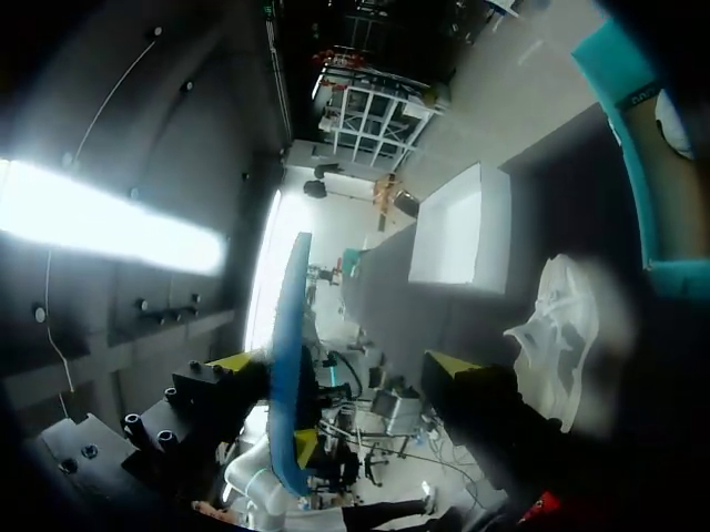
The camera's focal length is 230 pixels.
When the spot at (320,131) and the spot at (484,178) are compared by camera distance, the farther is the spot at (320,131).
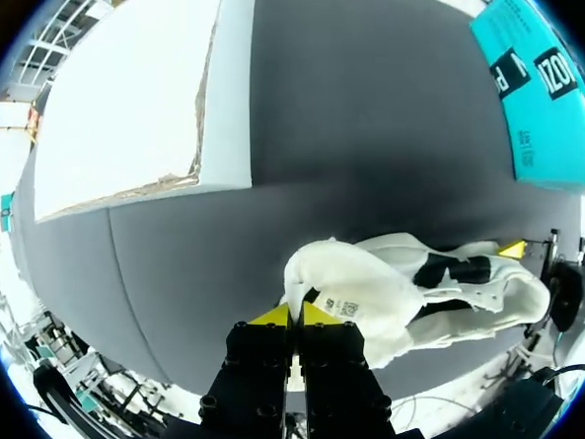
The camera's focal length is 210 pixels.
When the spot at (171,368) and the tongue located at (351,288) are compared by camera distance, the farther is the spot at (171,368).
